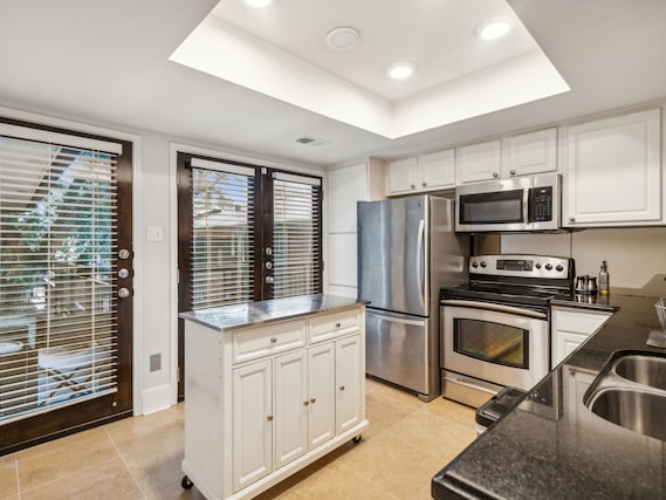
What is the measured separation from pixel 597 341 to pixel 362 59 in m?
1.95

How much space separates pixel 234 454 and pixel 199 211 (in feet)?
6.56

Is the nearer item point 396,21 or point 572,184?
point 396,21

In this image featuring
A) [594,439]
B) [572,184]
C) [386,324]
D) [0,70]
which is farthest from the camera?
[386,324]

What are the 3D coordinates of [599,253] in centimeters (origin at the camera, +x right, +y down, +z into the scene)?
(202, 3, 280)

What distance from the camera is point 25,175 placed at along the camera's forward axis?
7.16ft

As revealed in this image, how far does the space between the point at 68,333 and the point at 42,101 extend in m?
1.51

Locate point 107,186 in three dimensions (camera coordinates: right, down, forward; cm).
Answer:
(-165, -46, 253)

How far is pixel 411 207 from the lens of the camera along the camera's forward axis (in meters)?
3.04

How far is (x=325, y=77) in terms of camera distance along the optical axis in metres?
2.44

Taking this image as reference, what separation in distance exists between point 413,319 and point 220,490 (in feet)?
6.36

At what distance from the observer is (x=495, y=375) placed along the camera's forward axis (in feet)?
9.00

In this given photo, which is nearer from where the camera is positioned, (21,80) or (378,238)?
(21,80)

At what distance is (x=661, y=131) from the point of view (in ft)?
7.61

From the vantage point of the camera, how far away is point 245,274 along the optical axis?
3.31m

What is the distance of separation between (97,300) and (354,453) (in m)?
2.05

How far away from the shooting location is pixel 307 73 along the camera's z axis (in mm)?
2315

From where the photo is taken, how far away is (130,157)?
8.68 feet

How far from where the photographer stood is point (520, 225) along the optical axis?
279 centimetres

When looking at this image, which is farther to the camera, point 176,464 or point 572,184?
point 572,184

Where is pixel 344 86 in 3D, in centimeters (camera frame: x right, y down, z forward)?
(8, -118, 257)

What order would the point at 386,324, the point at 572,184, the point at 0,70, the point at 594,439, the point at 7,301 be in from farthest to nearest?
the point at 386,324 > the point at 572,184 > the point at 7,301 > the point at 0,70 > the point at 594,439

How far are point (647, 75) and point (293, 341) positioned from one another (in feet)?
7.77
